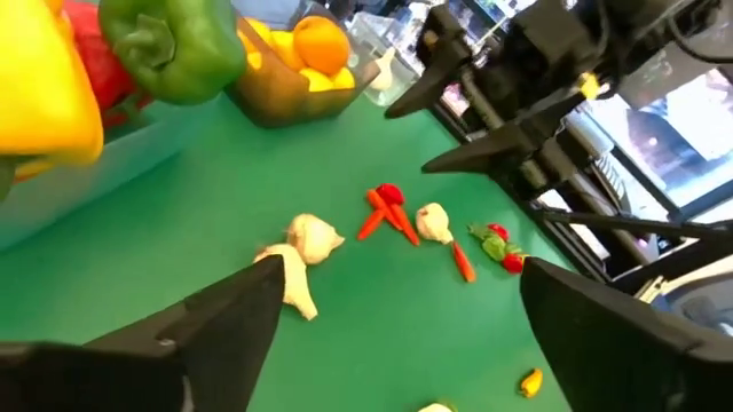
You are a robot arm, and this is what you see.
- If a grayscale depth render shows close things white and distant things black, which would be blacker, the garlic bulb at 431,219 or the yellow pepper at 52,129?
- The garlic bulb.
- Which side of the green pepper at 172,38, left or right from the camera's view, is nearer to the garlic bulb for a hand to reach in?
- Right.
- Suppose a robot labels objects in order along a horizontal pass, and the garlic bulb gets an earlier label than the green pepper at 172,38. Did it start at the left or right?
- Right.
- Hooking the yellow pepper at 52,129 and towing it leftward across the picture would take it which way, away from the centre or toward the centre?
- Away from the centre.
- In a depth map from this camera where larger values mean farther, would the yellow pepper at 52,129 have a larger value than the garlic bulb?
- No.
